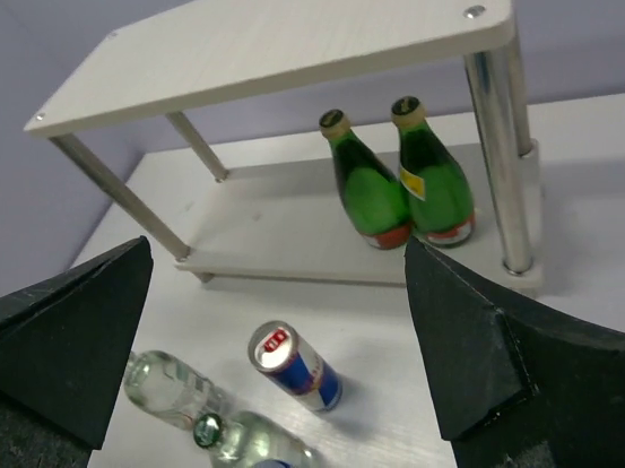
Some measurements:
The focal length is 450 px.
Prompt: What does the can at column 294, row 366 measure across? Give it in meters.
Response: The can at column 294, row 366: about 0.050 meters.

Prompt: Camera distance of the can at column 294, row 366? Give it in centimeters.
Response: Looks like 41.9 centimeters.

